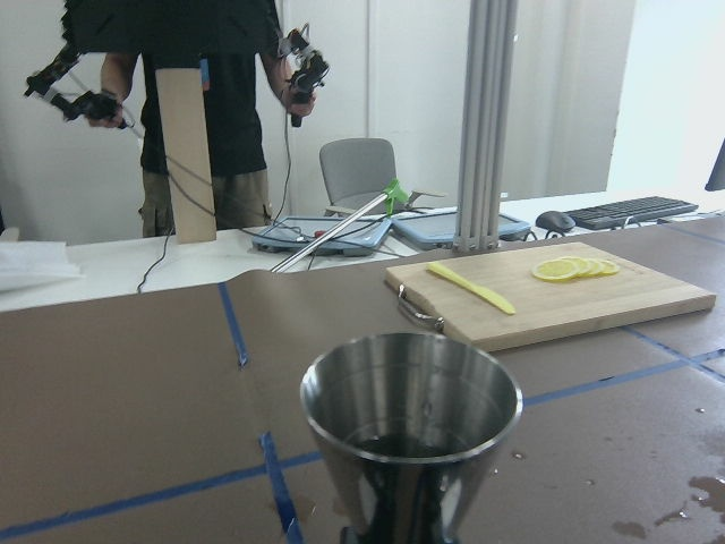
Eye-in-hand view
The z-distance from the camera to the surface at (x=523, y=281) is twenty-eight inches.
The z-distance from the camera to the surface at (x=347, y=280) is thirty-two inches.
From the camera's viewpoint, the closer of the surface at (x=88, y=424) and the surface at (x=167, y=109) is the surface at (x=88, y=424).
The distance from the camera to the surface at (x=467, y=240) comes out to thirty-three inches.
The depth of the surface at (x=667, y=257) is thirty-three inches.
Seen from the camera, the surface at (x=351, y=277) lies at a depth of thirty-three inches.
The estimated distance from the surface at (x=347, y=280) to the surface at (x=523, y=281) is ten inches.
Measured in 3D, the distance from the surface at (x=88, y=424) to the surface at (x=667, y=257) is thirty-three inches.
